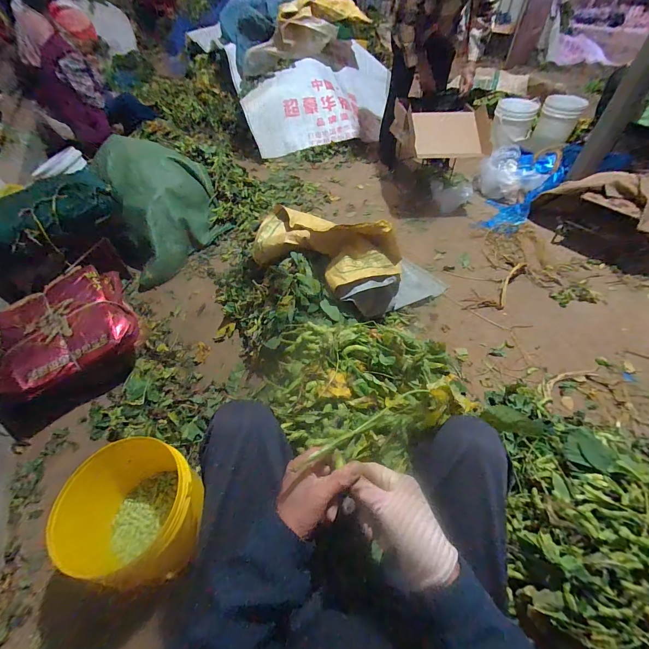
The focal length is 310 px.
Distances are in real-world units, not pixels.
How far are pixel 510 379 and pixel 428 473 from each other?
2.555 ft

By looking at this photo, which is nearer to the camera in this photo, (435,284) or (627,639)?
(627,639)

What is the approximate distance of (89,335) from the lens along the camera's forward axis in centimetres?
99.5

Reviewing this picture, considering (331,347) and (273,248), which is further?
(273,248)

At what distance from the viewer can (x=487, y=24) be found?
1692mm

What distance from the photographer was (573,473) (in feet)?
2.482

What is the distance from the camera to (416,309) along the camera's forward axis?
4.344ft

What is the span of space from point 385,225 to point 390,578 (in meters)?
0.920

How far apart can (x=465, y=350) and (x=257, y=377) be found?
0.773 metres

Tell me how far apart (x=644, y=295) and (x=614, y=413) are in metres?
0.759

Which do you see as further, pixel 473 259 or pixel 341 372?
pixel 473 259

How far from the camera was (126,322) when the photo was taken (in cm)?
105.3

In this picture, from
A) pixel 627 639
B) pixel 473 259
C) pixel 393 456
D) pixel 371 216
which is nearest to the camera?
pixel 393 456

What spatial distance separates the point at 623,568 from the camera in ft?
2.006

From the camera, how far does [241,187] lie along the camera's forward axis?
1.760 meters

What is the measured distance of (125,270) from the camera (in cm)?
137.8

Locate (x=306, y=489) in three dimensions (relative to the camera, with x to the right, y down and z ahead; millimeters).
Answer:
(-22, 205, 386)

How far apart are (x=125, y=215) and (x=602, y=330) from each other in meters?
1.989

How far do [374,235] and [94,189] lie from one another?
1104mm

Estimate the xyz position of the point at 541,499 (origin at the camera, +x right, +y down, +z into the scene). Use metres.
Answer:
(0.510, 0.410, 0.732)

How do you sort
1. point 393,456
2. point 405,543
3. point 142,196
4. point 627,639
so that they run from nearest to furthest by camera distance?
point 405,543 < point 393,456 < point 627,639 < point 142,196

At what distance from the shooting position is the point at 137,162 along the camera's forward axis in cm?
142.1

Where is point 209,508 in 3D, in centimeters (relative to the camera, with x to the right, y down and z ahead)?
(-17.0, 27.2, 46.1)
